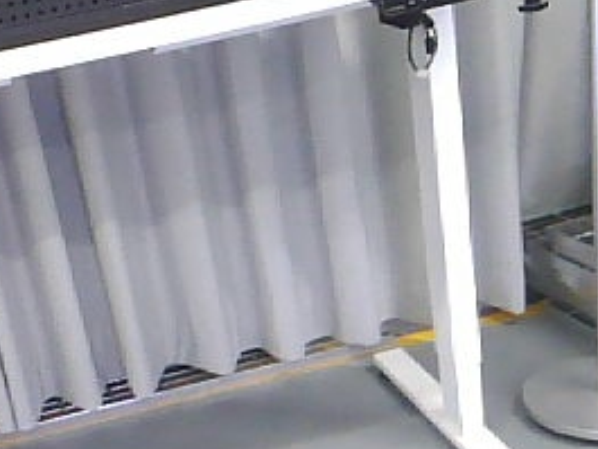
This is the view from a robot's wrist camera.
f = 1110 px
Is the spot at pixel x=294, y=326 in excess of 3.2 m from the lens? Return JSON. Answer: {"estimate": false}
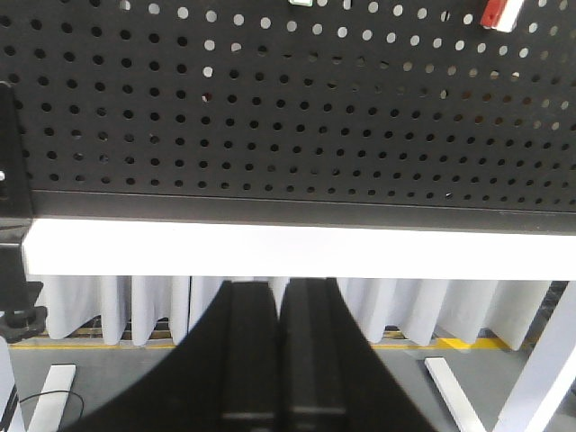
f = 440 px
Is the spot at pixel x=546, y=69 in excess of 0.1 m from the lens? Return JSON. Answer: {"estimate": true}
